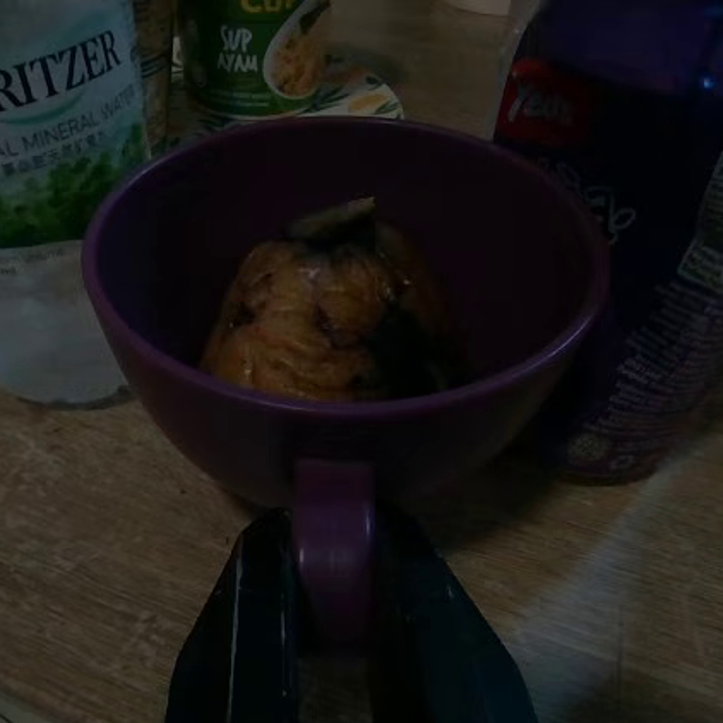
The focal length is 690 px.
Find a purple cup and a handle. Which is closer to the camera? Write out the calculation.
Purple cup: at (194, 192), depth ≈ 15.6 cm
Handle: at (336, 492), depth ≈ 9.7 cm
Depths: 9.7 < 15.6
Closer to the camera: handle
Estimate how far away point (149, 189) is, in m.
0.148
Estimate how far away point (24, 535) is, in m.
0.170
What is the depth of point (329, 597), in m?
0.090
